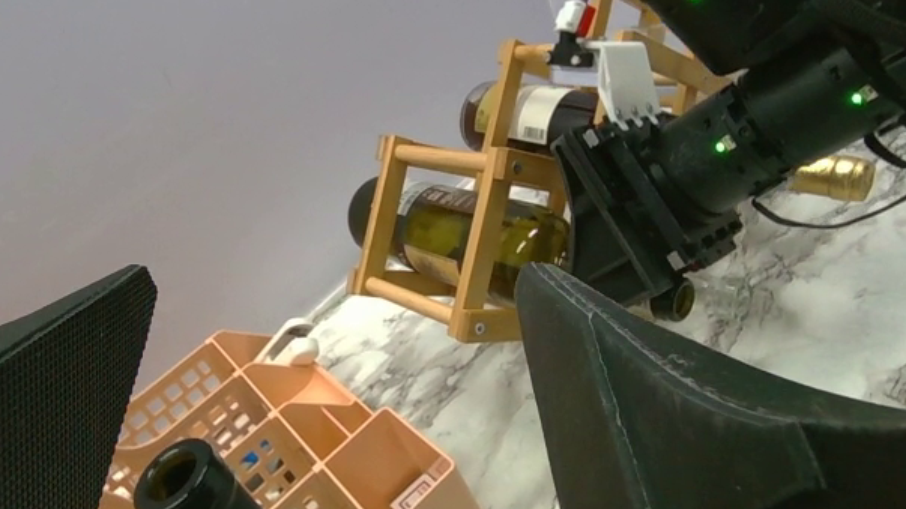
For the wine bottle at (436, 207) to get to the dark bottle at (197, 505), it must be dragged across the image to the left.
the on-screen vertical direction for getting the wine bottle at (436, 207) to the dark bottle at (197, 505) is down
depth from camera, the wine bottle at (436, 207) vs the dark bottle at (197, 505): farther
